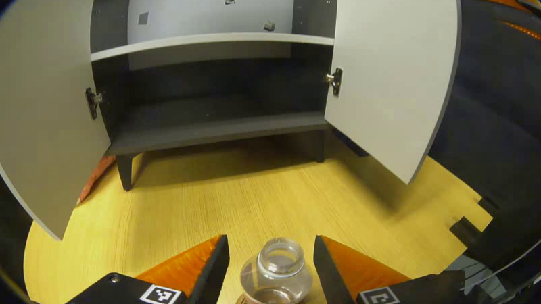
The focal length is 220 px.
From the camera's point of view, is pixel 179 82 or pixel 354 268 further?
pixel 179 82

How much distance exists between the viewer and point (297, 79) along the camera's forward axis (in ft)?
1.941

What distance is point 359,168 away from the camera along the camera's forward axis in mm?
489

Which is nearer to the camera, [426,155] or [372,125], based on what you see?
[426,155]

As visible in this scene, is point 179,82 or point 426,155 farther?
point 179,82

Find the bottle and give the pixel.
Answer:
(276,275)

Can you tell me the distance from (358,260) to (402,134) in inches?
8.61

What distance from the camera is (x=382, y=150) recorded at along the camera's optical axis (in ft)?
0.973

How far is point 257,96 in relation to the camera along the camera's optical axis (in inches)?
22.94

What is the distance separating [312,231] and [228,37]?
392 millimetres

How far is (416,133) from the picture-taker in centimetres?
22.9

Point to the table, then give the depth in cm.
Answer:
(221, 200), 40.5 cm

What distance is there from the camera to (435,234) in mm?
298

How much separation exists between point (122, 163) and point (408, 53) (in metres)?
0.570

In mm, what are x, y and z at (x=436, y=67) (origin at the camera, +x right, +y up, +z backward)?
(195, 113, -179)

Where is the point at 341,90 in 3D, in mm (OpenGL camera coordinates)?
(134, 132, -380)

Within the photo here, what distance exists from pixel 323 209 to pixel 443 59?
0.340 metres

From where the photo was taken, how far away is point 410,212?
0.357 m

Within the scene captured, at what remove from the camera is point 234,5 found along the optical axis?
0.499m

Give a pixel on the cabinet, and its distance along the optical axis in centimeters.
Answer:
[214,39], 29.9 centimeters
